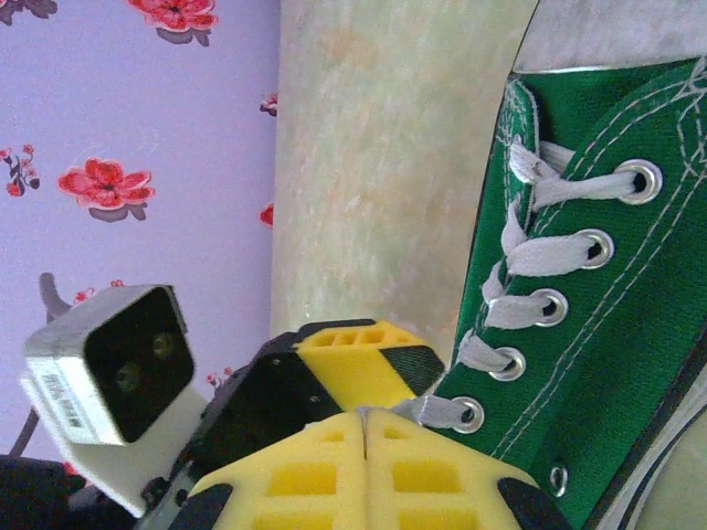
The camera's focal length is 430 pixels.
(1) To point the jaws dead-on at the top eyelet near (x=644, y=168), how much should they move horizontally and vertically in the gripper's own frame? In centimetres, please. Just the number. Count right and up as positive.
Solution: (5.6, 5.4)
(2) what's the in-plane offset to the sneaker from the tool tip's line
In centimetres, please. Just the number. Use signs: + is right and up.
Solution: (5.1, 0.3)
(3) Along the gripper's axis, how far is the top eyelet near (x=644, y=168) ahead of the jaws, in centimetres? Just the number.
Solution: 1.7
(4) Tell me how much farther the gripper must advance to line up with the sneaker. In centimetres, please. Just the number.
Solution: 1.3
